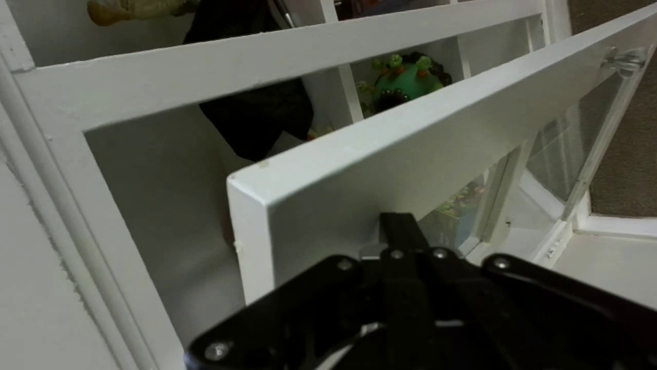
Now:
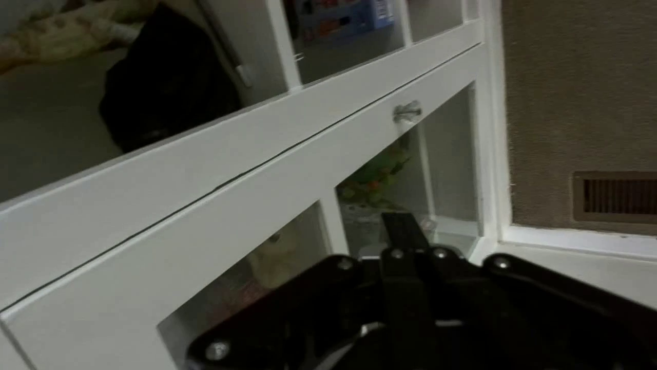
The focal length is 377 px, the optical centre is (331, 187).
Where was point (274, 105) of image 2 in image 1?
[311, 29]
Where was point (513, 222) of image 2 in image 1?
[592, 211]
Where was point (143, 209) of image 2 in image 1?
[194, 87]
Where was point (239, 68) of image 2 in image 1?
[287, 15]
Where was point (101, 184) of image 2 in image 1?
[162, 59]
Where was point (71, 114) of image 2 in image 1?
hidden
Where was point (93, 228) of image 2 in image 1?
[155, 91]
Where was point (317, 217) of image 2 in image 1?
hidden
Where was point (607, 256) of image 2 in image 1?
out of view
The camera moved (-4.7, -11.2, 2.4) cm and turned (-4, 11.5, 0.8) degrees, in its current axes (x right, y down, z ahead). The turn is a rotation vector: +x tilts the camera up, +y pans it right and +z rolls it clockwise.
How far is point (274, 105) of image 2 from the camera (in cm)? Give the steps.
Same point in image 1: (311, 29)
Lens distortion: small
Corrected for the turn = (311, 29) rotated by (4, -11.5, -0.8) degrees = (229, -8)
Parallax in y = -8 - 105 = -113 px
Pixels from centre = -8 - 187 = -195 px
Depth = (focal length * move down - pixels from centre * move ahead) / parallax = (377 * (-11.2) - (-195) * 2.4) / (-113) = (-4222.4 - (-468)) / (-113) = -3754.4 / (-113) = 33.2 cm
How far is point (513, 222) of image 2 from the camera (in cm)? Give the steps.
Same point in image 1: (592, 211)
Lens distortion: small
Corrected for the turn = (592, 211) rotated by (4, -11.5, -0.8) degrees = (492, 181)
Parallax in y = 181 - 222 = -41 px
Pixels from centre = 181 - 187 = -6 px
Depth = (focal length * move down - pixels from centre * move ahead) / parallax = (377 * (-11.2) - (-6) * 2.4) / (-41) = (-4222.4 - (-14.4)) / (-41) = -4208 / (-41) = 102.6 cm
